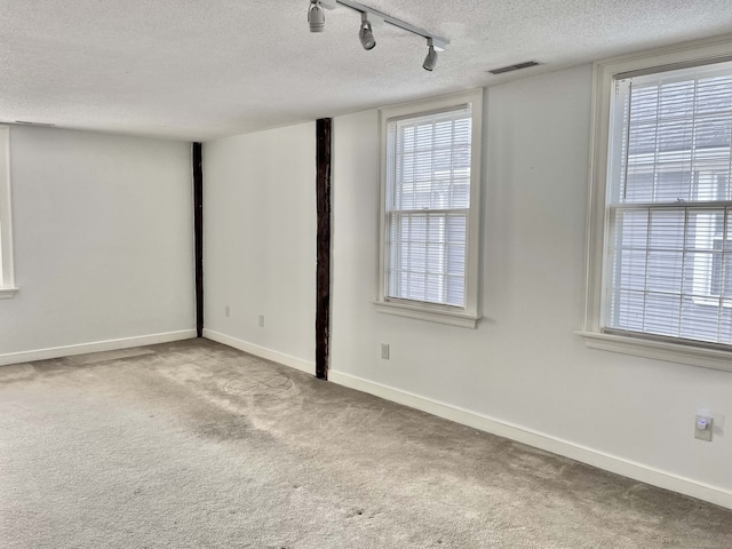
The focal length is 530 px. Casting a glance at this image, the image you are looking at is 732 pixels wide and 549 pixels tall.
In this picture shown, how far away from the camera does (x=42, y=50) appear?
2.79 m

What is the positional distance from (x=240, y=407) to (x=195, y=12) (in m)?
2.71

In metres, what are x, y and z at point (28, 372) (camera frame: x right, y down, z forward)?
(-3.06, 0.89, 4.81)

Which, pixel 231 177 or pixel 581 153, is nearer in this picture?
pixel 581 153

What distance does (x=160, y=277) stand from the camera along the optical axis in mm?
6043

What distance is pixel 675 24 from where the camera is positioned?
7.71 feet

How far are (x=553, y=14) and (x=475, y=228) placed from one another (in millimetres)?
1497

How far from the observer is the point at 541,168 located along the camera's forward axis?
126 inches

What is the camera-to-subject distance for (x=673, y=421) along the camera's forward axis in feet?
9.08

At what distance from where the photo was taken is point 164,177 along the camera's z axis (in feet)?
19.6

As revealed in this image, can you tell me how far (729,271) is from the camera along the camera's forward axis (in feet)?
8.49

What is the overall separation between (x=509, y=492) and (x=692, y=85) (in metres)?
2.26

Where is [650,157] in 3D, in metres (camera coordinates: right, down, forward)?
(1.50, -0.62, 2.80)

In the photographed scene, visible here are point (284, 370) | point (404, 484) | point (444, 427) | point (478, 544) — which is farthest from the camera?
point (284, 370)

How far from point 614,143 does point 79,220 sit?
4.96 meters

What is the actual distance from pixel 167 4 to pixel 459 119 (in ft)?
6.72

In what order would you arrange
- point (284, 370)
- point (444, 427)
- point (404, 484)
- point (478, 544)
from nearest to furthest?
point (478, 544)
point (404, 484)
point (444, 427)
point (284, 370)

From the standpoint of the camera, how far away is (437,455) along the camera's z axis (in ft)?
10.4

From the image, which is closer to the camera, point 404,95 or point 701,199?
point 701,199

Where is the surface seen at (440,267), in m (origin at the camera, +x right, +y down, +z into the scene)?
(0.54, -0.05, 3.80)

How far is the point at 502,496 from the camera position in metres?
2.70

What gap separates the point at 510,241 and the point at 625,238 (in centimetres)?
68
